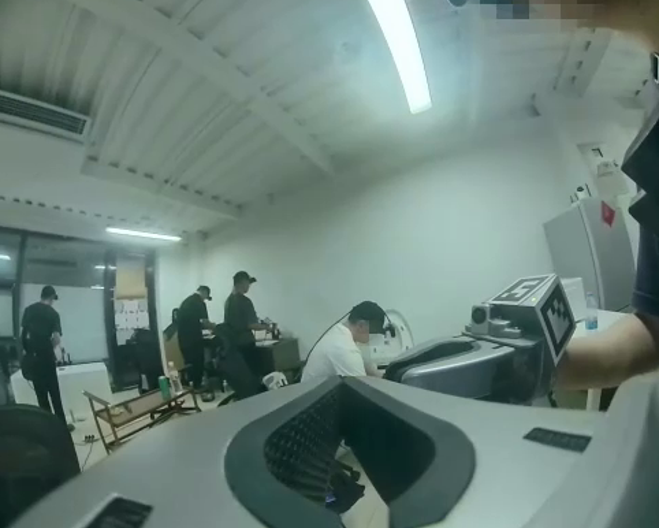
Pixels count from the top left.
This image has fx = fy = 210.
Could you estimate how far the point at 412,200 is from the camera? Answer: The depth is 2.073 m.
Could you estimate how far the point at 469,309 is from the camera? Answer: The depth is 1.696 m.
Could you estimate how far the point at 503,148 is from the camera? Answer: The depth is 1.617 m.
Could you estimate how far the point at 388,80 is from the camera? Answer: The depth is 1.443 m.
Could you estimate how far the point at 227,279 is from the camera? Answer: The depth is 3.408 m.
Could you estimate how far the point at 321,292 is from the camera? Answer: The depth is 2.507 m.
